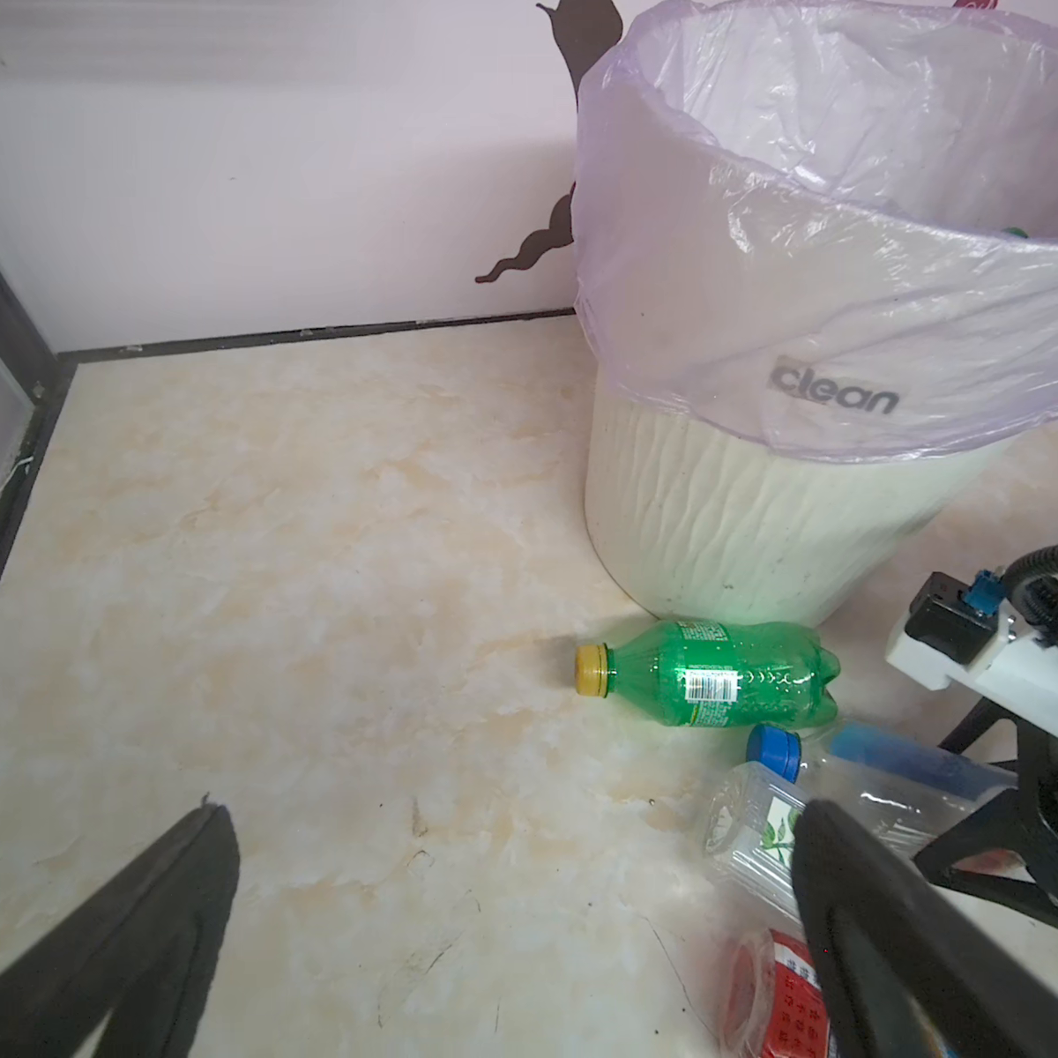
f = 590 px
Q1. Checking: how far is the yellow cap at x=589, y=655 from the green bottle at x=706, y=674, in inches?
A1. 3 inches.

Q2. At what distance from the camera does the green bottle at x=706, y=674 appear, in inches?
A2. 14 inches.

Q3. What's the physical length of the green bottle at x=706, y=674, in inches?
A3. 6 inches.

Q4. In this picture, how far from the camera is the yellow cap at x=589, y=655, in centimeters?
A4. 37 centimeters.

